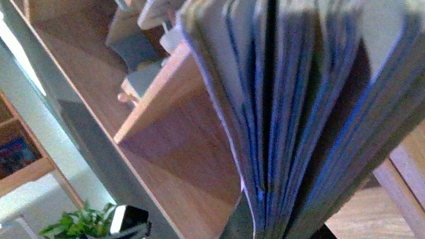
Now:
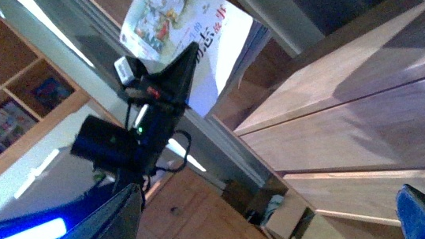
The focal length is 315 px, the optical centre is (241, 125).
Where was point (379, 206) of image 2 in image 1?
out of view
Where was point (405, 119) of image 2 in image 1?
out of view
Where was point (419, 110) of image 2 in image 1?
out of view
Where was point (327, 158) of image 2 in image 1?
out of view
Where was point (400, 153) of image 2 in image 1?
out of view
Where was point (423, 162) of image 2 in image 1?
out of view
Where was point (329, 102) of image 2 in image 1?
out of view
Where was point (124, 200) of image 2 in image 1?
on the gripper
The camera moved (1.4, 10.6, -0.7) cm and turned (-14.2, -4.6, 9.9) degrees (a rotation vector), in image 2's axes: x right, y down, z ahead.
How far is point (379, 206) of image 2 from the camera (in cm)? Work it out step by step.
Match in image 1: out of view, so can't triangulate
Estimated depth: about 61.7 cm
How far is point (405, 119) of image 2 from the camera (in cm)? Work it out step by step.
Match in image 1: out of view, so can't triangulate
Estimated depth: about 40.2 cm
